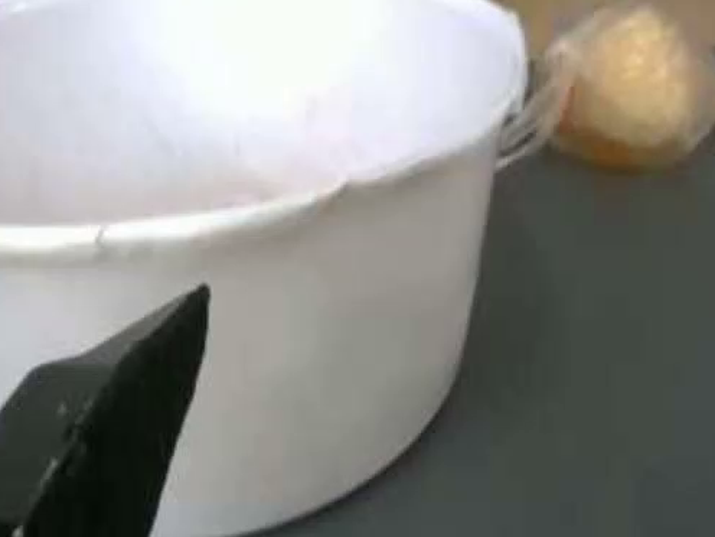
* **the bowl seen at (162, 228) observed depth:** 6 inches
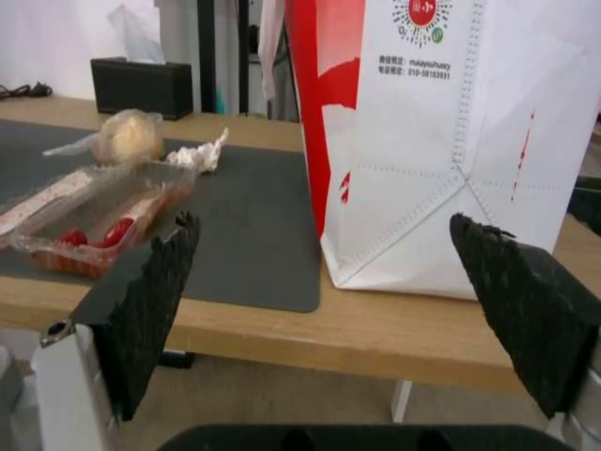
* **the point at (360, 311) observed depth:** 12 inches
